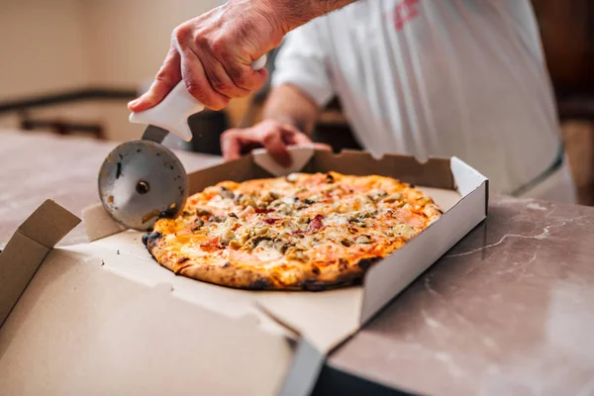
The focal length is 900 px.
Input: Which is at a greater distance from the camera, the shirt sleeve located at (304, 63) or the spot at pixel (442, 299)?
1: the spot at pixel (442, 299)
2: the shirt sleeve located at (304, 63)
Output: 2
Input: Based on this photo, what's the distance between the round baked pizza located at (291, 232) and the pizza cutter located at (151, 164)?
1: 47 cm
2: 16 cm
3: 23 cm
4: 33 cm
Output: 2
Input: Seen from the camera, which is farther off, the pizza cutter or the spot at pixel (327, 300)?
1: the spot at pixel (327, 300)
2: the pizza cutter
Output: 2
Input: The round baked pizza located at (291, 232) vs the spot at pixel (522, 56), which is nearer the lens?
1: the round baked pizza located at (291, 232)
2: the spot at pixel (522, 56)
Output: 1
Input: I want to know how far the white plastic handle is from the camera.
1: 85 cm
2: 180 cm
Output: 1
